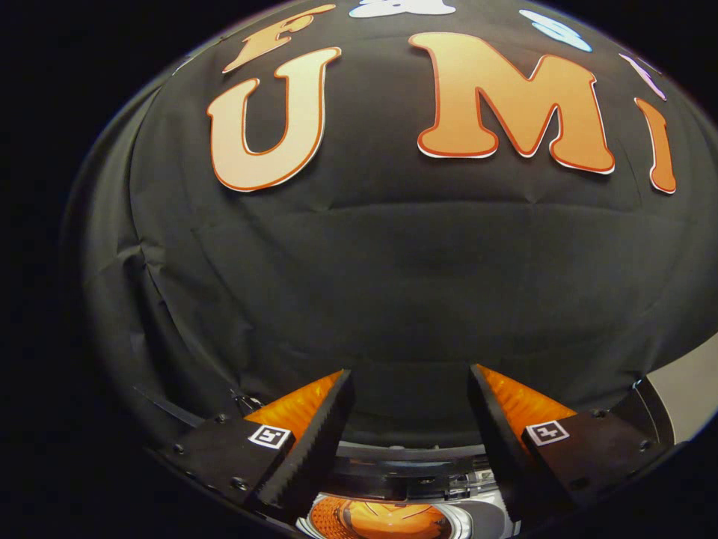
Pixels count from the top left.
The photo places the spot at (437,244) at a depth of 387 mm.
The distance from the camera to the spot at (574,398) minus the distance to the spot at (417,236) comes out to 77 mm.
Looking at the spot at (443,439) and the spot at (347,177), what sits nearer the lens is the spot at (347,177).
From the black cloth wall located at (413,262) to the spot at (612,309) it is 508 mm.
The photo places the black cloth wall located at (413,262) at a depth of 413 mm.
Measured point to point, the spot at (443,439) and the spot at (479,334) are 549 mm apart.
